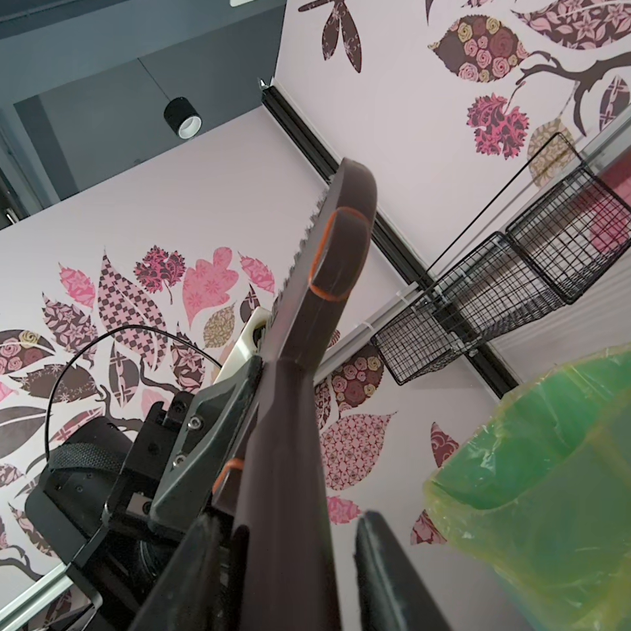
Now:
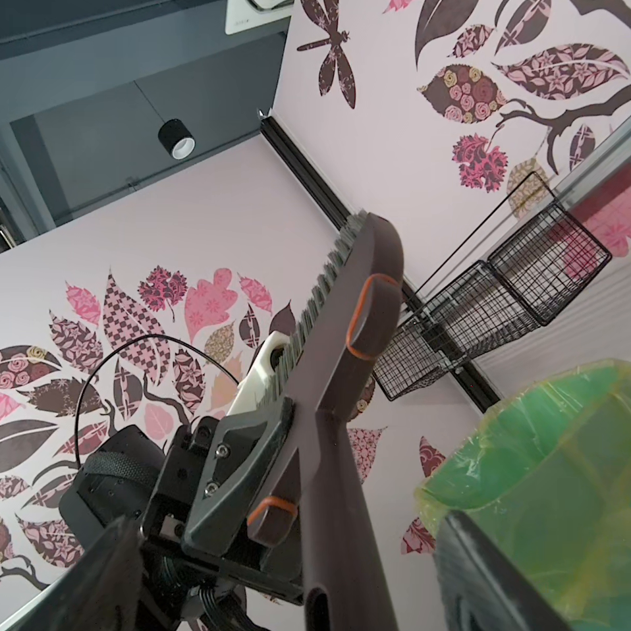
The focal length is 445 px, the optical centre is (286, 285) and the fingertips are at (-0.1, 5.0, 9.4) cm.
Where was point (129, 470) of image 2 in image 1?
[98, 460]
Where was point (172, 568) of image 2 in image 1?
[147, 554]
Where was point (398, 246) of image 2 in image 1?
[369, 183]
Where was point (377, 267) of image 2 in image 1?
[343, 202]
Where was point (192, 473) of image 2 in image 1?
[163, 449]
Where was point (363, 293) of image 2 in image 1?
[327, 227]
